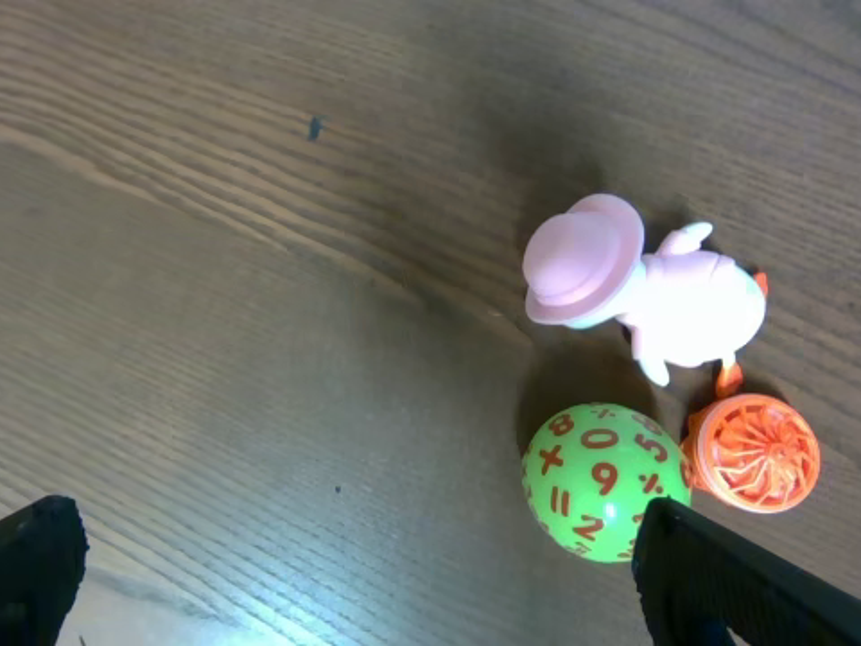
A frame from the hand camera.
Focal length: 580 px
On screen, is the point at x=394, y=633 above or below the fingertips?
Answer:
Below
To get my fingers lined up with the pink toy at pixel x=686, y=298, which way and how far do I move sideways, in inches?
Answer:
6.0 inches right
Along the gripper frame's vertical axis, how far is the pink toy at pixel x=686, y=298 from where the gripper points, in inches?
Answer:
1.2 inches down
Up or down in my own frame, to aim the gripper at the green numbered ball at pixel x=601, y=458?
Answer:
Down
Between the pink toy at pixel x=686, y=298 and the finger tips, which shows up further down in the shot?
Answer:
The finger tips
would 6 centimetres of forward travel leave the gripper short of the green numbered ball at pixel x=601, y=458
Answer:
Yes
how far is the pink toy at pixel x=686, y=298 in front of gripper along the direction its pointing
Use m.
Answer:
0.166 metres
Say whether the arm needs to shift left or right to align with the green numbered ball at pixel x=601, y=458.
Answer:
Right
